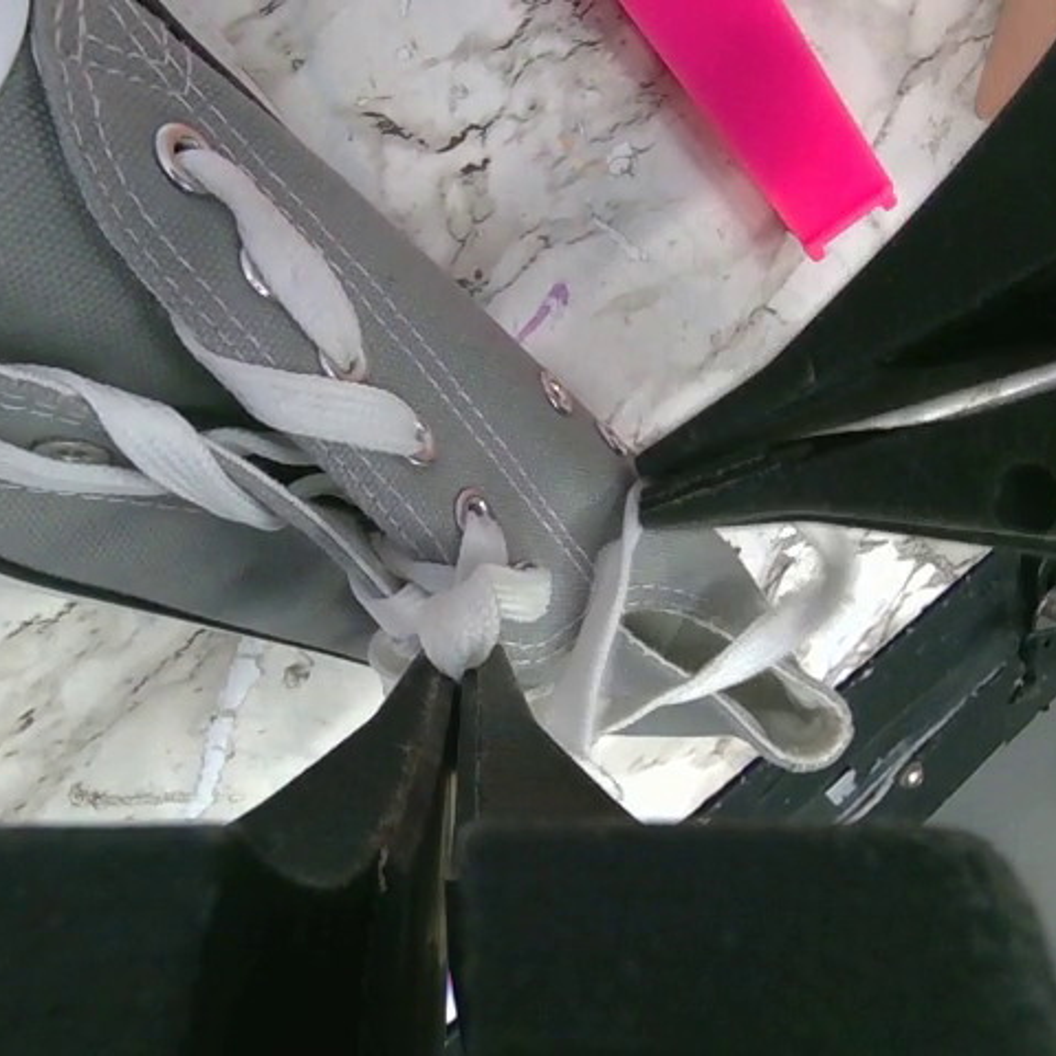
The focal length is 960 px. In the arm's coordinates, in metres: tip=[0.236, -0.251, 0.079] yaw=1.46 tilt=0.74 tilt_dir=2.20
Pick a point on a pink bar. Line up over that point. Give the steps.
Pink bar: at (731, 45)
Where the gripper would land: (365, 583)
Error right in the picture ≈ 0.096 m
Error up in the picture ≈ 0.093 m
Picture right, in the arm's axes = (cos(yaw), sin(yaw)) = (cos(1.46), sin(1.46)) = (0.111, 0.994)
Picture up, in the arm's axes = (-sin(yaw), cos(yaw)) = (-0.994, 0.111)
Move = error right × picture right + error up × picture up = 0.096 × (0.111, 0.994) + 0.093 × (-0.994, 0.111) = (-0.082, 0.106) m
Goal = tip + move = (0.236, -0.251) + (-0.082, 0.106) = (0.154, -0.145) m
Distance to move = √((-0.082)² + 0.106²) = 0.134 m
Lined up to begin with (within 0.02 m)? 0.134 ≥ 0.02, so no
